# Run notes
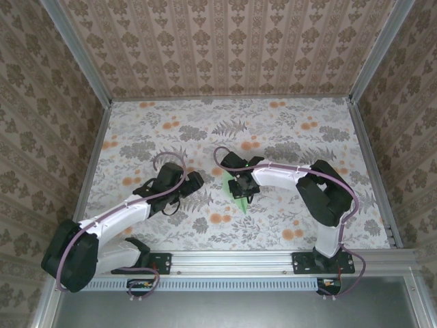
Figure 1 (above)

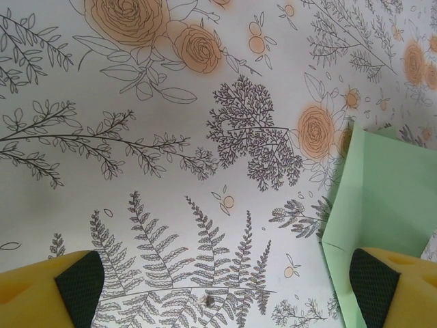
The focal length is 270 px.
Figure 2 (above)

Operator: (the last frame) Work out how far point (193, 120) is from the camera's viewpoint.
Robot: 15 centimetres, roughly.
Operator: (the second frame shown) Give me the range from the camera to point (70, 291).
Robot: That's 8 centimetres.
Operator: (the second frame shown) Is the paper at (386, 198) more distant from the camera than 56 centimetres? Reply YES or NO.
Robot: NO
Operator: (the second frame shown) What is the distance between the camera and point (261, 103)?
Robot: Roughly 17 centimetres.
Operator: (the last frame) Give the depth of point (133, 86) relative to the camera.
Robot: Estimated at 13 centimetres.
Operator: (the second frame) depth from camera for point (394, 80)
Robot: Around 26 centimetres.
